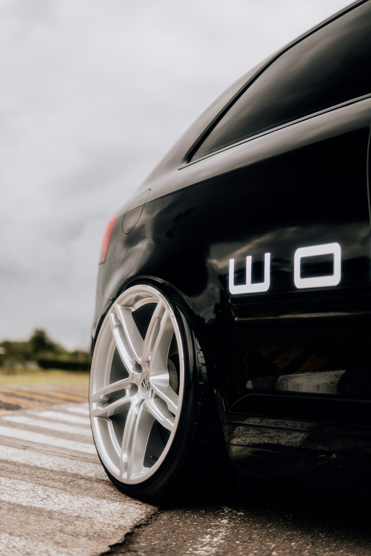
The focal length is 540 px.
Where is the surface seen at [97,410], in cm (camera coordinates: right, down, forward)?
(-38, 57, 231)

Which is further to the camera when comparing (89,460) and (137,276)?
(89,460)

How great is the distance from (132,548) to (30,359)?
48015 mm

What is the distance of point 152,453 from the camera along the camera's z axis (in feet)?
6.87

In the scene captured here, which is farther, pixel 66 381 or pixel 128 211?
pixel 66 381

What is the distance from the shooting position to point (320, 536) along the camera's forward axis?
5.46 feet

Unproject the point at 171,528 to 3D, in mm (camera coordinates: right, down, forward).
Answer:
(-43, 794, 1719)

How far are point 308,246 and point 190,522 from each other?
0.98 meters

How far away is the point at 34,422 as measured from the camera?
407 centimetres

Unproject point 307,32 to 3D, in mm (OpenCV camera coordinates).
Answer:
(489, -987, 2195)

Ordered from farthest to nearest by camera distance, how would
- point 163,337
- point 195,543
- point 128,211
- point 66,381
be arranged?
point 66,381
point 128,211
point 163,337
point 195,543

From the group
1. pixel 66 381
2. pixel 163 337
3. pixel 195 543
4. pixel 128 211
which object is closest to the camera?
pixel 195 543

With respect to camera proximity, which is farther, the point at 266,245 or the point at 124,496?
the point at 124,496

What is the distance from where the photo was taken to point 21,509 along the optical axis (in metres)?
1.79

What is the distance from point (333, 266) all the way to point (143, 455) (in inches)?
42.0

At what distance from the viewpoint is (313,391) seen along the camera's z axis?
4.97 feet

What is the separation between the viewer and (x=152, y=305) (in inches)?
90.1

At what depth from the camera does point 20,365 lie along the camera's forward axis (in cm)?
1527

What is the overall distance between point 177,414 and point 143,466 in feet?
1.11

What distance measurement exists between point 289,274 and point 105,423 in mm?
1163

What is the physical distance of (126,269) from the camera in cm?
230

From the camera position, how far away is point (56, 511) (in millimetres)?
1800

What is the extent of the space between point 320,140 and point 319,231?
30cm
